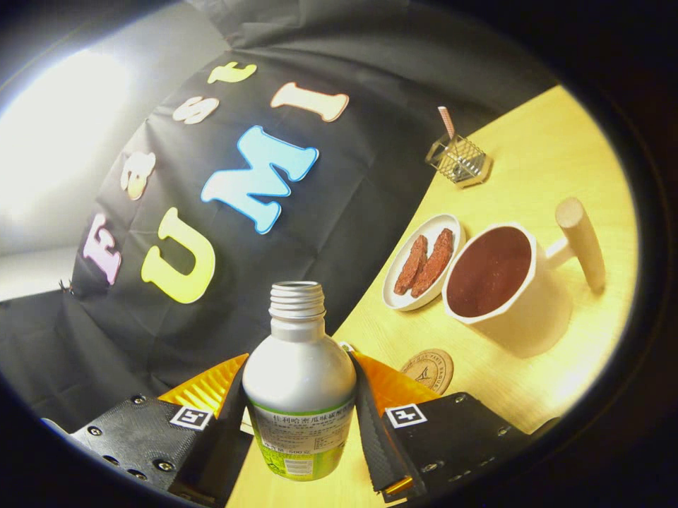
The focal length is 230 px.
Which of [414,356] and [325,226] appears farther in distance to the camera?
[325,226]

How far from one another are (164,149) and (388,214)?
0.85 m

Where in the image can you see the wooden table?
[549,162]

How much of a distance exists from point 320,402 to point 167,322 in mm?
816

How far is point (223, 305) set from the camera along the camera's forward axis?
62.8 centimetres

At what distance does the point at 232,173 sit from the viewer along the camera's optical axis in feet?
2.04

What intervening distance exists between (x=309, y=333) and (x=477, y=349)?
7.33 inches

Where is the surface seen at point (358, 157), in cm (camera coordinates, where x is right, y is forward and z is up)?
(6.8, 64.5, 33.2)

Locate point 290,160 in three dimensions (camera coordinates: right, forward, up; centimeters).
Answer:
(-13.5, 63.3, 32.4)

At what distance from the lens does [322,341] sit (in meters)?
0.11

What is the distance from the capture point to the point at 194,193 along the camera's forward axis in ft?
2.02

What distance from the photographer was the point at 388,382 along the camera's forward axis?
0.321 feet

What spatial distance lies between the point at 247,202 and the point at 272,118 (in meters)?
0.36

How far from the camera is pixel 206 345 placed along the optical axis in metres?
0.63

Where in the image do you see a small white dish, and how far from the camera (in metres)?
(424, 262), 0.410 metres

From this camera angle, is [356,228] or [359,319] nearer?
[359,319]

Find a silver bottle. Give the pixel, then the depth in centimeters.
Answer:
[299, 381], 8.9 centimeters

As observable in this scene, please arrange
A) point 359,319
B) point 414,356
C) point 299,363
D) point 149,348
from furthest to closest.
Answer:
point 149,348, point 359,319, point 414,356, point 299,363

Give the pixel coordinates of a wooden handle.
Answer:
(580, 243)

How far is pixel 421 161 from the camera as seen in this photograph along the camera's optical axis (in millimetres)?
658

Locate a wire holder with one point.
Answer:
[460, 160]

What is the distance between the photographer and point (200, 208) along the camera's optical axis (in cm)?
61.9

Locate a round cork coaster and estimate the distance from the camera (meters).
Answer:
(428, 370), 0.214 meters
